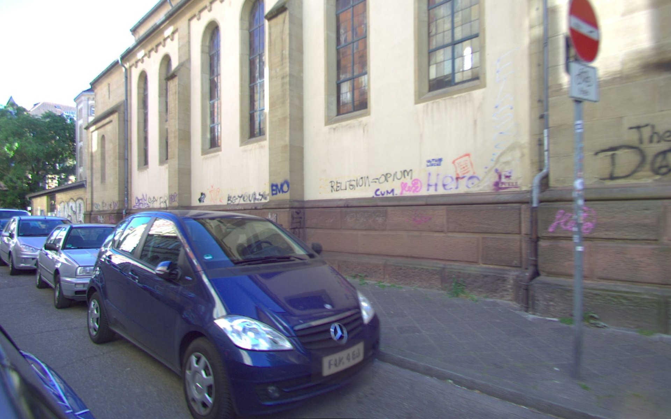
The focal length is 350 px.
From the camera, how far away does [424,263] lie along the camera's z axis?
6392 mm

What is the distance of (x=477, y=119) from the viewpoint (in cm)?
603

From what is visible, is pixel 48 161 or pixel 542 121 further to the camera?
pixel 48 161

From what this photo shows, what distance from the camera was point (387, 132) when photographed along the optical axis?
720 cm

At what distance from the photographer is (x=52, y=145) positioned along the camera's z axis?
1531 inches

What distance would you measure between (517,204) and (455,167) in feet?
4.01

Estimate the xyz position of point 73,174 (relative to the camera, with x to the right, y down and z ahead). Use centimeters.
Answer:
(-3274, -427, 4451)

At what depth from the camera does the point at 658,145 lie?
411cm

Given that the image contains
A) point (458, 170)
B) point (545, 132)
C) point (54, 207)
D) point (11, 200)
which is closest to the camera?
point (545, 132)

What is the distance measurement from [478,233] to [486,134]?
64.1 inches

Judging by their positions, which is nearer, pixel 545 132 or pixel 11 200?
pixel 545 132

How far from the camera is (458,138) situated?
6186 millimetres

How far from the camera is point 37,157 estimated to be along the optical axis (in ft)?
117

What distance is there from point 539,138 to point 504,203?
108 centimetres

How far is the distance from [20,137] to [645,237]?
5015 centimetres

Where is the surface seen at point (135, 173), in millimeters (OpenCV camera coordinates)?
(-9226, -1601, 16489)

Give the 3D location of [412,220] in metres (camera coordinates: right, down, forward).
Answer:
(1.56, 0.22, 6.64)

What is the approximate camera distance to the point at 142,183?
52.1ft

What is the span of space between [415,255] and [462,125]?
243 centimetres

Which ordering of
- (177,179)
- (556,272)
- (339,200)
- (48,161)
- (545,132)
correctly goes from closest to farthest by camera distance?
(556,272)
(545,132)
(339,200)
(177,179)
(48,161)

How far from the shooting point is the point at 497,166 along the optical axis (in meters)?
5.75

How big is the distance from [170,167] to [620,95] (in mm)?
12755

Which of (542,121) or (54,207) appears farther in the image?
(54,207)
